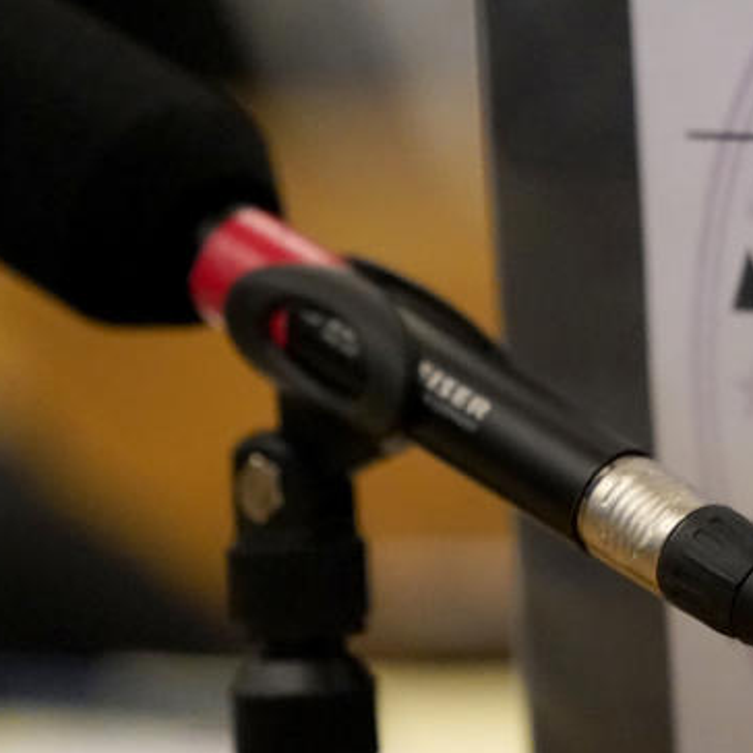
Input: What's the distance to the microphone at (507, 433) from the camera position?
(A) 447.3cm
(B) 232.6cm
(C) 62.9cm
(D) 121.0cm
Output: (C) 62.9cm
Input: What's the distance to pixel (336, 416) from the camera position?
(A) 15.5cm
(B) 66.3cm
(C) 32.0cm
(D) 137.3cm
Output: (B) 66.3cm
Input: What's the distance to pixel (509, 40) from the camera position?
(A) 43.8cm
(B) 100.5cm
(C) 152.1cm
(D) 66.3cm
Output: (D) 66.3cm
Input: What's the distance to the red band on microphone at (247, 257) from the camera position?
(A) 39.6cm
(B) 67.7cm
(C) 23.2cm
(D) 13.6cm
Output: (B) 67.7cm
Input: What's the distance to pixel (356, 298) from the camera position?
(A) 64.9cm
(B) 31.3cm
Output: (A) 64.9cm
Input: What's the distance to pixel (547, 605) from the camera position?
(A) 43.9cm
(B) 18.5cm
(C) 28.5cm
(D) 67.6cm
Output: (D) 67.6cm
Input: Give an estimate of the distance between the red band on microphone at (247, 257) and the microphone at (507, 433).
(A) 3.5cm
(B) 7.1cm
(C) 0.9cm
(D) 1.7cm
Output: (B) 7.1cm
